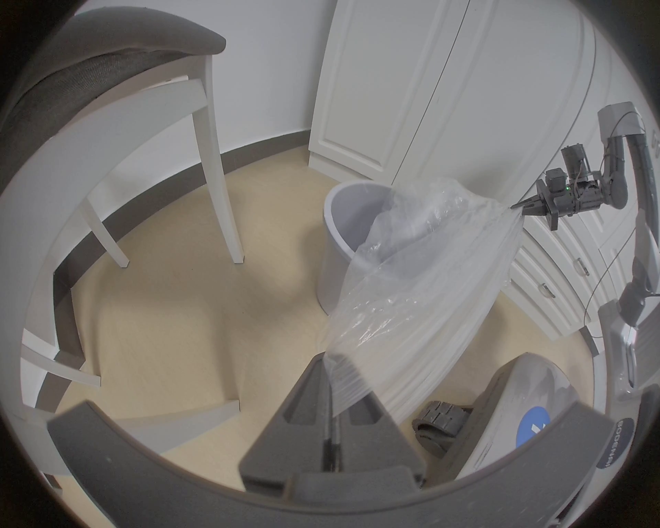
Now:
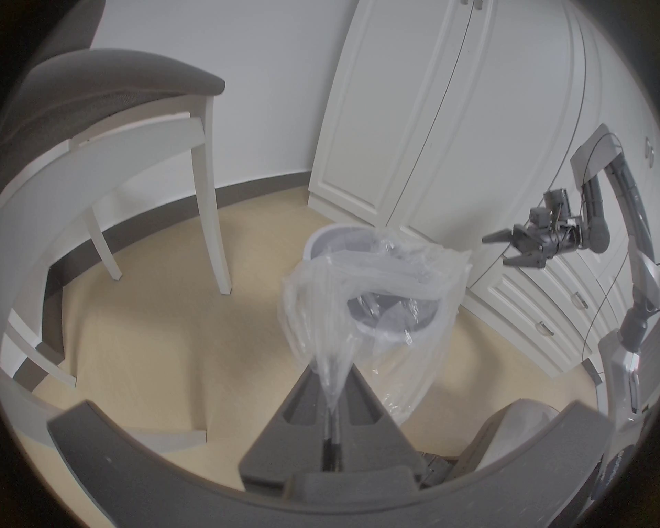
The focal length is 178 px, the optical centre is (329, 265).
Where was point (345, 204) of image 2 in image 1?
[350, 162]
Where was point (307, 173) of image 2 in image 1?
[306, 132]
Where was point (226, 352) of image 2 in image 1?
[248, 319]
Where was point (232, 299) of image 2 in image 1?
[246, 267]
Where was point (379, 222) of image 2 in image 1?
[386, 179]
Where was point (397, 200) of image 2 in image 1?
[405, 156]
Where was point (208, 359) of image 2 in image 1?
[230, 329]
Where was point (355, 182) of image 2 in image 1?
[359, 138]
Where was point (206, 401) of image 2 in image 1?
[234, 371]
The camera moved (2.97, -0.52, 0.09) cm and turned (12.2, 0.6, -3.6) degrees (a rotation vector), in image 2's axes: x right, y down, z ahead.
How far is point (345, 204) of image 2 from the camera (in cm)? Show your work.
In image 1: (350, 162)
Lens distortion: too large to triangulate
Depth ≈ 72.5 cm
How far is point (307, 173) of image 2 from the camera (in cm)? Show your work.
In image 1: (306, 132)
Lens distortion: too large to triangulate
Depth ≈ 101.9 cm
